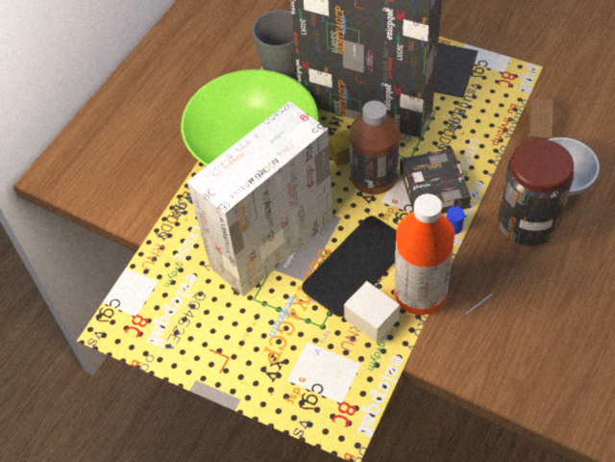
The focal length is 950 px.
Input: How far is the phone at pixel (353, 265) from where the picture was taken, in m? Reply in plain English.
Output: About 1.23 metres.
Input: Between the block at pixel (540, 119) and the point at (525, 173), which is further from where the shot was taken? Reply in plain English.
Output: The more distant is the block at pixel (540, 119).
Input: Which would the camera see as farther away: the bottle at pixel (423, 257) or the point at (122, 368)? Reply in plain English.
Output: The point at (122, 368) is further away.
